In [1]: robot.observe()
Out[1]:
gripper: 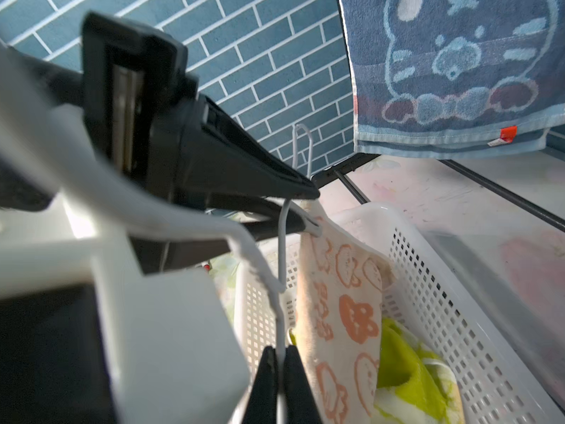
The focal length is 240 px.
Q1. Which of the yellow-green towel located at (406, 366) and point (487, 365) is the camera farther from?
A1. The yellow-green towel located at (406, 366)

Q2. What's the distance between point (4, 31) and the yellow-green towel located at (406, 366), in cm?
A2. 80.3 centimetres

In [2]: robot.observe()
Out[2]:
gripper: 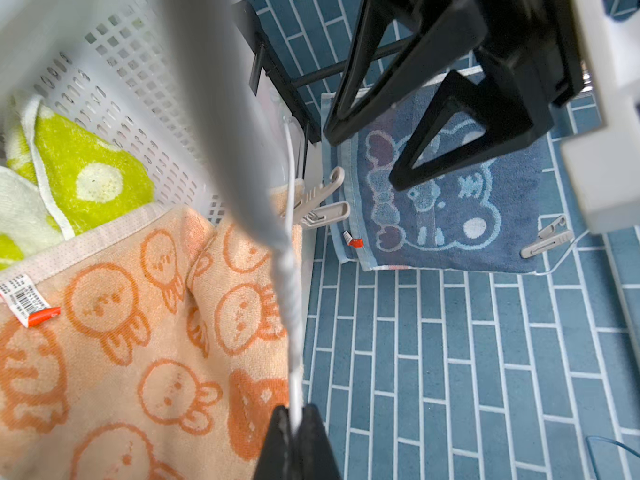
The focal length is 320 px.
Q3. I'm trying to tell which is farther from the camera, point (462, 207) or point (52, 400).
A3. Point (462, 207)

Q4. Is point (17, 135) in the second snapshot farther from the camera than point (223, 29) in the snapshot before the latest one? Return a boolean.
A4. False

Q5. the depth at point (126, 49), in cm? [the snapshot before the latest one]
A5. 7.7 centimetres

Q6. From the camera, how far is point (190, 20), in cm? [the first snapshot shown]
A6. 48.0 centimetres

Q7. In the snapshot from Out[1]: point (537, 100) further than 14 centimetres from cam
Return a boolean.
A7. True

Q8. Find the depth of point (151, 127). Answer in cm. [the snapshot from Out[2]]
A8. 30.7 centimetres

